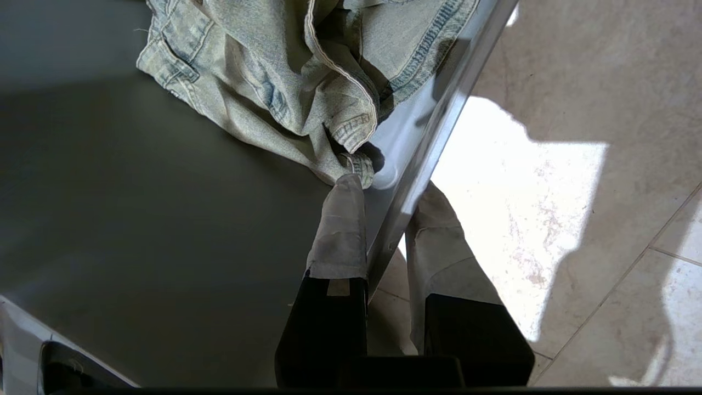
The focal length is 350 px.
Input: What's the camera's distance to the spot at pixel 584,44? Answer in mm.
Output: ~320 mm
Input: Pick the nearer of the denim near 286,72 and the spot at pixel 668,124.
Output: the denim near 286,72
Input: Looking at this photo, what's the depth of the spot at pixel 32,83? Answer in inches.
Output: ~11.0 in
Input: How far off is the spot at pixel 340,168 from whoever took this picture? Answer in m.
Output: ~0.328 m
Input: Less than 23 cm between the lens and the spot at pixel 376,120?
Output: no
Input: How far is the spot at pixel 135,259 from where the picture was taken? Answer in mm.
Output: ~213 mm
